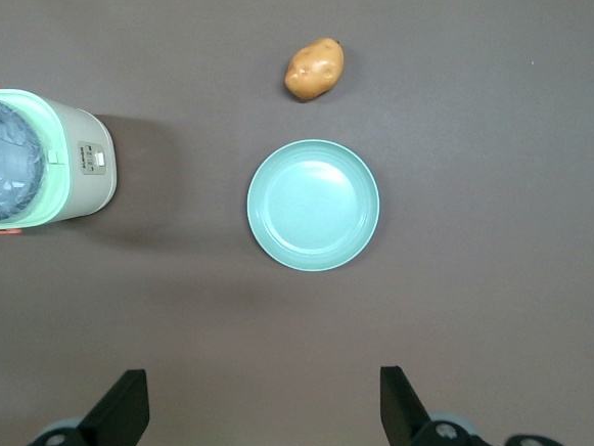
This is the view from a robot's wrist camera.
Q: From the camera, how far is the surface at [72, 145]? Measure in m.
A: The distance between the lens and the surface at [72, 145] is 0.470 m.
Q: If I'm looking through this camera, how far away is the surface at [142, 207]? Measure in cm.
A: The z-distance from the camera to the surface at [142, 207] is 62.1 cm.
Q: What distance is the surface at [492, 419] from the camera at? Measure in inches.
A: Along the camera's viewing axis, the surface at [492, 419] is 25.5 in out.
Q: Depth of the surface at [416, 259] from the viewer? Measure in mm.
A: The surface at [416, 259] sits 619 mm from the camera.
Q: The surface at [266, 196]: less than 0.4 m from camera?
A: no
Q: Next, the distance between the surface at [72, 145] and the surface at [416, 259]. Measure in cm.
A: From the surface at [72, 145] to the surface at [416, 259] it is 50.5 cm.
